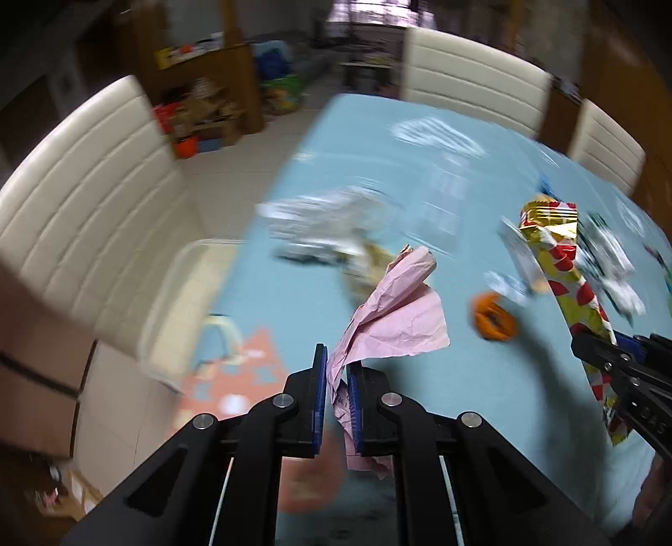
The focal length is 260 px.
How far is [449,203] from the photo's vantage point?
0.27 m

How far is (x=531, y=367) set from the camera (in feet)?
0.55

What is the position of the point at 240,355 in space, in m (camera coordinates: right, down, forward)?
(-0.073, 0.053, 0.183)

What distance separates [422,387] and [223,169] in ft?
6.42

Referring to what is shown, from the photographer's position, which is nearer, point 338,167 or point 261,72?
point 338,167

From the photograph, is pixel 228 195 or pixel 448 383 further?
pixel 228 195

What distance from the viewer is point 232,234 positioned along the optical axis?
1.29 m

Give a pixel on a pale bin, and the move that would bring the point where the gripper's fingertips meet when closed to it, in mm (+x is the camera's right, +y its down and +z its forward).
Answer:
[185,302], offset (-315, 1, 341)

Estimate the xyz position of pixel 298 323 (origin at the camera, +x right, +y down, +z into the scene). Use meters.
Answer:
(-0.029, 0.030, 0.196)

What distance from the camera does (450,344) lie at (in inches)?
7.28

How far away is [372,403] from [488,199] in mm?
310

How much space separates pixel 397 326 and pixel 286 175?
266 mm

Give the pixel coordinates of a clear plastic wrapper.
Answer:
[328,227]

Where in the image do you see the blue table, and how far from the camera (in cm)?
(420, 159), 31.7 cm

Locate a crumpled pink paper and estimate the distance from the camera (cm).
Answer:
(395, 310), 10.3 cm

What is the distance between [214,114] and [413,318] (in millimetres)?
2315

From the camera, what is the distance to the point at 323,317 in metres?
0.20

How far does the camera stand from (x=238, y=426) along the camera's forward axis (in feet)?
0.23

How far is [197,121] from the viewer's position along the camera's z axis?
159.5 cm

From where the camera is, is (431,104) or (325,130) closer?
(325,130)

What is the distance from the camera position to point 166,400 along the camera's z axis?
82.8 cm
